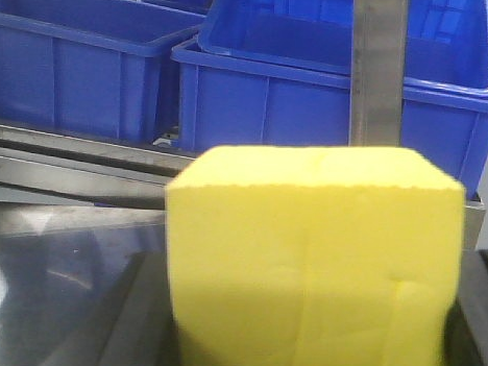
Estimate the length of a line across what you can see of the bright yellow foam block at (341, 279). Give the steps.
True span ≈ 5.1 cm
Opposite edges: (169, 279), (458, 279)
Span in pixels = 458 − 169 = 289 px
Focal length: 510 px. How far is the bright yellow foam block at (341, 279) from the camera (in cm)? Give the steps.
Distance = focal length × true span / span in pixels = 510 × 5.1 / 289 = 9.0 cm
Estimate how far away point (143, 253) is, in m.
0.108
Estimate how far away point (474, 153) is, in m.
0.731
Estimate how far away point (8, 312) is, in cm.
49.9
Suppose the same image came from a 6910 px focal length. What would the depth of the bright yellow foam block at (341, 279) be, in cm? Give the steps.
Distance = focal length × true span / span in pixels = 6910 × 5.1 / 289 = 121.9 cm
